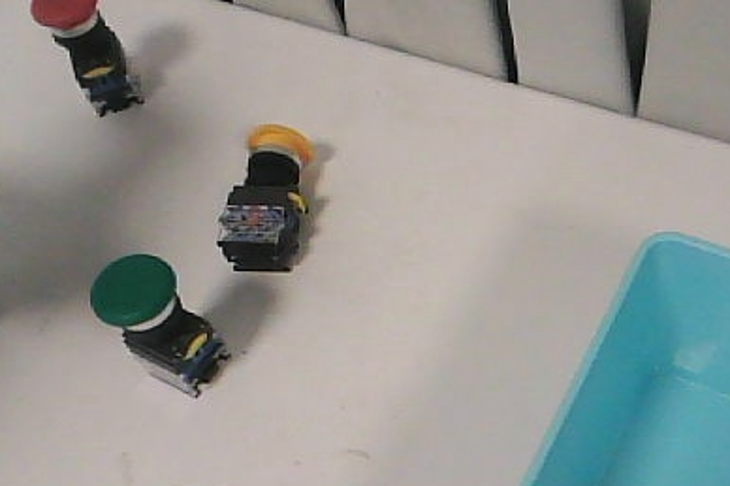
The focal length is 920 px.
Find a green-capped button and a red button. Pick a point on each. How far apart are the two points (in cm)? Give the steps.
Green-capped button: pixel (132, 291), depth ≈ 42.4 cm
Red button: pixel (66, 2), depth ≈ 53.5 cm
Difference across the image ≈ 18.8 cm
Depth difference = 53.5 − 42.4 = 11.1 cm
Straight-line distance = √(difference across the image² + depth difference²) = √(18.8² + 11.1²) = 21.8 cm
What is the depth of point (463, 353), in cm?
48.6
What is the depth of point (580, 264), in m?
0.509
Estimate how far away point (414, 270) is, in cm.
51.5
